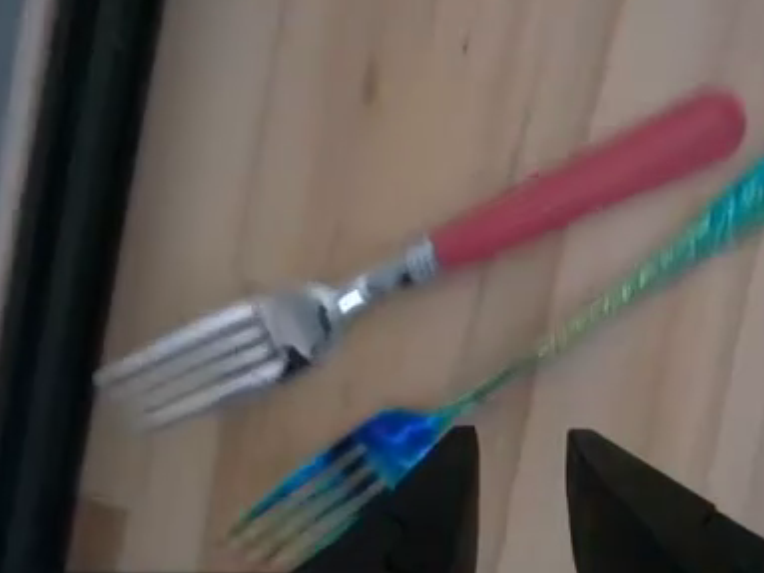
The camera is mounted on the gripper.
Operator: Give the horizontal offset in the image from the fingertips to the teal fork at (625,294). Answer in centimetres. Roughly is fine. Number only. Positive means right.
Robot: 3
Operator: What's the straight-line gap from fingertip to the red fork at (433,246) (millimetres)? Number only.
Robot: 89
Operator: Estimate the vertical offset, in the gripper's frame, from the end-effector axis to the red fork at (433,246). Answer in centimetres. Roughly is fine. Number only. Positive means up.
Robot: 2
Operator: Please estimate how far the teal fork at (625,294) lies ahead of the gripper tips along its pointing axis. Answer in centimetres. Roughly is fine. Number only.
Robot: 9
